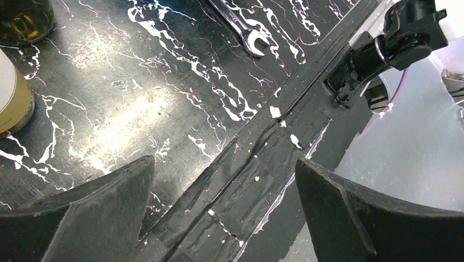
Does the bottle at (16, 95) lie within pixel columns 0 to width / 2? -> yes
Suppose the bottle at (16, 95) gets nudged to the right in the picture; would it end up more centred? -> yes
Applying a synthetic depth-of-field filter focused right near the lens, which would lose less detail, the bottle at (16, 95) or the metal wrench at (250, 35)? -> the bottle
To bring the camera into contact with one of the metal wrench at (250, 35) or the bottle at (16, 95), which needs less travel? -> the bottle
